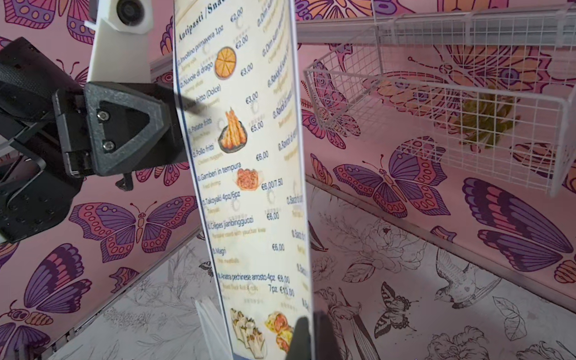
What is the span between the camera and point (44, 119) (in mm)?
283

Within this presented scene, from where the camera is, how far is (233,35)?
0.492 feet

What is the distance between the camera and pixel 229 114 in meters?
0.176

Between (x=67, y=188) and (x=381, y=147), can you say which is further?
(x=381, y=147)

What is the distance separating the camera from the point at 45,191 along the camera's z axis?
0.304m

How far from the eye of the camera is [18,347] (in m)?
0.781

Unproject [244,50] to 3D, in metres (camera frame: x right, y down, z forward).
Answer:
(-0.020, -0.058, 0.146)

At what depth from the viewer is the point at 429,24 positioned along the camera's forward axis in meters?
0.371

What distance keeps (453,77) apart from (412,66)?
0.068 metres

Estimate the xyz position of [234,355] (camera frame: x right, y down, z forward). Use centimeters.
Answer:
(-3.4, 10.8, 21.7)

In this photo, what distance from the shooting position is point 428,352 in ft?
1.571

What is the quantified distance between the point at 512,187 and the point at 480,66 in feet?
0.609

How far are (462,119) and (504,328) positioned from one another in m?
0.305

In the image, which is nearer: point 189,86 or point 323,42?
point 189,86

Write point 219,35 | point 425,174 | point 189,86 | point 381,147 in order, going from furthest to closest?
point 381,147
point 425,174
point 189,86
point 219,35

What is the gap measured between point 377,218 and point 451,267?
189mm

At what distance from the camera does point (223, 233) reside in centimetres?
21.1

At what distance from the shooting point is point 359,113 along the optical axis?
62.1 cm

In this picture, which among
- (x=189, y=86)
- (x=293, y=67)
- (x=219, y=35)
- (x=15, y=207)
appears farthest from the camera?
(x=15, y=207)

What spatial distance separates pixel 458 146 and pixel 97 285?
89.0cm

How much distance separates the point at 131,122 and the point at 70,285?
0.740 metres

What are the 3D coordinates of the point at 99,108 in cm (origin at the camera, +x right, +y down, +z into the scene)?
(-13.4, -4.9, 23.2)

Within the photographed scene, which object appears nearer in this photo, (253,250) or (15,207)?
(253,250)
